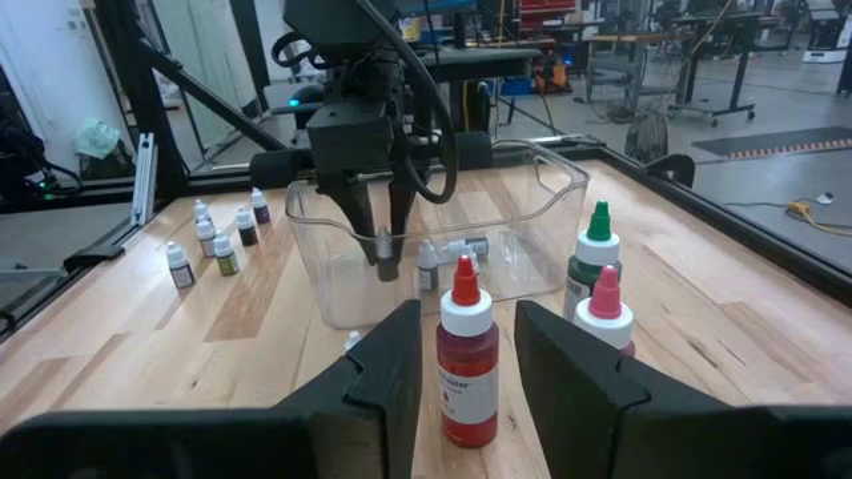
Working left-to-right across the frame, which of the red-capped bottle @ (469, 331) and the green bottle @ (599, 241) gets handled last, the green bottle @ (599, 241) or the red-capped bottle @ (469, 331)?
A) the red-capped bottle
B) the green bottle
B)
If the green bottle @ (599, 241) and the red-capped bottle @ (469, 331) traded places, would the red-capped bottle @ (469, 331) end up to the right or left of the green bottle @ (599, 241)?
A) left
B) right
B)
